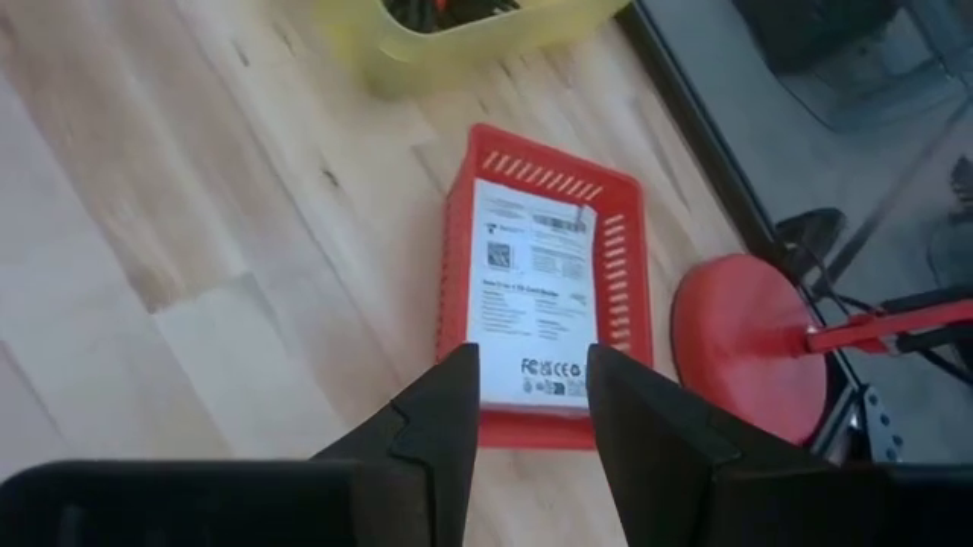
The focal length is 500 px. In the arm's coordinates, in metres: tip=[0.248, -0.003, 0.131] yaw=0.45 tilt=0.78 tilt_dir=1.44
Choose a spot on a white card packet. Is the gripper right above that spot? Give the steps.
White card packet: at (531, 289)
Going straight down, the gripper lands at: (360, 386)
Offset right in the picture: about 0.078 m
Offset up in the picture: about 0.050 m
Picture right, in the arm's axes = (cos(yaw), sin(yaw)) = (cos(0.45), sin(0.45)) = (0.900, 0.435)
Picture up, in the arm's axes = (-sin(yaw), cos(yaw)) = (-0.435, 0.900)
Move = offset right * picture right + offset up * picture up = 0.078 * (0.900, 0.435) + 0.050 * (-0.435, 0.900) = (0.048, 0.079) m
Target = tip + move = (0.248, -0.003) + (0.048, 0.079) = (0.296, 0.076) m
Distance to move = sqrt(0.048^2 + 0.079^2) = 0.092 m
Lined up (within 0.02 m)? 0.092 >= 0.02, so no
